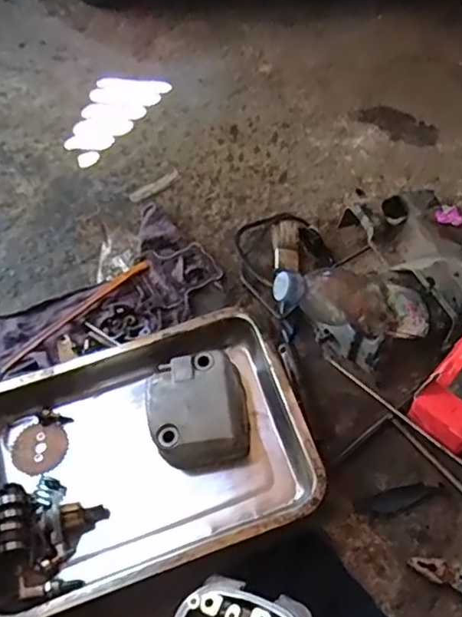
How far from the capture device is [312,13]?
113.9 cm

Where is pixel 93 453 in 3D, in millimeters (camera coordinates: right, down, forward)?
(-157, 170, 686)

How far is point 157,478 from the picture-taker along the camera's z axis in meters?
0.665

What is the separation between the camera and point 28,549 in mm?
600

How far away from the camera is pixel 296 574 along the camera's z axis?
572 mm

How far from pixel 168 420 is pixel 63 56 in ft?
2.539

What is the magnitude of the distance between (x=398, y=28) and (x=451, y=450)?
31.96 inches

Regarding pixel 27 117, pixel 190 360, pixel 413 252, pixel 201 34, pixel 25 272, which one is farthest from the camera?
pixel 201 34

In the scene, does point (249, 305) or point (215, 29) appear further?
point (215, 29)

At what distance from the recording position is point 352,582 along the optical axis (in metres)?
0.568

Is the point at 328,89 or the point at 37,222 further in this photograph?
the point at 328,89

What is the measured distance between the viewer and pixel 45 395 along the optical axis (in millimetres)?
709

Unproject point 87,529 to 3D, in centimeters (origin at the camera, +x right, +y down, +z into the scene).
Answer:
(-14.8, 23.3, 61.3)

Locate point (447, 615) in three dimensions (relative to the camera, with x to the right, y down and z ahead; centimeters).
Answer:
(22.1, 31.6, 53.9)

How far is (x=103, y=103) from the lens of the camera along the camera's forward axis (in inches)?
41.29

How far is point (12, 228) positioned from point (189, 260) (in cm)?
27.7

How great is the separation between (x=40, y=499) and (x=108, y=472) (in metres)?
0.074

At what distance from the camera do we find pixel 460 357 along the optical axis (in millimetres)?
547

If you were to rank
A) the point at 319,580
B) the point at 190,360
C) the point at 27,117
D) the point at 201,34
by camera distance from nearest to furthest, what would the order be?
the point at 319,580
the point at 190,360
the point at 27,117
the point at 201,34

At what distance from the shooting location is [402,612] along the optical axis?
0.546m

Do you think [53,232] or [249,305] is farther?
[53,232]

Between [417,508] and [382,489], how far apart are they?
0.044 meters

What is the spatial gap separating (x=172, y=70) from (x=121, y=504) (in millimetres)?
765
